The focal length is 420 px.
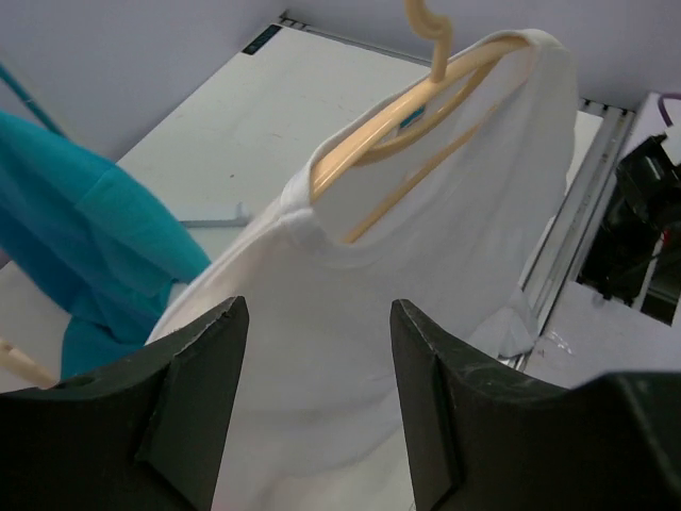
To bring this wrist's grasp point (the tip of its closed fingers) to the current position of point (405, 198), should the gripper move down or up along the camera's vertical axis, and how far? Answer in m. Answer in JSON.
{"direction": "up", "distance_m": 0.055}

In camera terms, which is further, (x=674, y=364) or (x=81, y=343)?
(x=81, y=343)

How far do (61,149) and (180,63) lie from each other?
60.6 centimetres

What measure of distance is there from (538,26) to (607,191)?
30.8cm

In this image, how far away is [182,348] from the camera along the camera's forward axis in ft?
0.31

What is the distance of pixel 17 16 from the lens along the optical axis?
549 mm

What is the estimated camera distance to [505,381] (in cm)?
7.4

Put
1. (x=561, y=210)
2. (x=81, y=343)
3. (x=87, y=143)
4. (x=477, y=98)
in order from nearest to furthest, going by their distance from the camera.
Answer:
1. (x=477, y=98)
2. (x=81, y=343)
3. (x=561, y=210)
4. (x=87, y=143)

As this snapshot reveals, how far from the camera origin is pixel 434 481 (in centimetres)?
8.4

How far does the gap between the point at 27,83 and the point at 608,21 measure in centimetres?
79.7

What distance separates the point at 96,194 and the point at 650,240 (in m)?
0.61

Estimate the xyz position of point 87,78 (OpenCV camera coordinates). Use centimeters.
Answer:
(-39.0, -28.9, 65.8)

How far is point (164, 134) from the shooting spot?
2.555 ft

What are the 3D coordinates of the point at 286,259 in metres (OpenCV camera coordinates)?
(-0.022, 0.000, 0.204)

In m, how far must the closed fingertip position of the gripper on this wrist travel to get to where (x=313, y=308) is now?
0.10

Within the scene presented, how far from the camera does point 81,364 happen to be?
0.55 metres

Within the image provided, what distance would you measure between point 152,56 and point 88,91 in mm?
131

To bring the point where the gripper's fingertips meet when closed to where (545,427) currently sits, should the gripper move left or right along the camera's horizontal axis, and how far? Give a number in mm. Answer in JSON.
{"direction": "right", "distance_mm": 29}

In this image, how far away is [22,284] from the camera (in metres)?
0.64

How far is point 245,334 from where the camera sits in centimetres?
15.0

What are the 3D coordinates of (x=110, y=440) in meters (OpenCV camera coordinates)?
(-0.033, 0.027, 0.062)

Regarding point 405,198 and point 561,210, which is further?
point 561,210

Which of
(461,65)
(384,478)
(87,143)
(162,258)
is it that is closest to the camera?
(461,65)

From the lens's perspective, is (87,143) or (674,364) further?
(87,143)

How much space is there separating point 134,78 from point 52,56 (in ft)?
0.45

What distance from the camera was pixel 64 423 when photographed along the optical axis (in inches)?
2.03

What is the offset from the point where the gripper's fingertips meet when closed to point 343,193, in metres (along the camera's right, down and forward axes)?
(0.011, -0.053, 0.079)
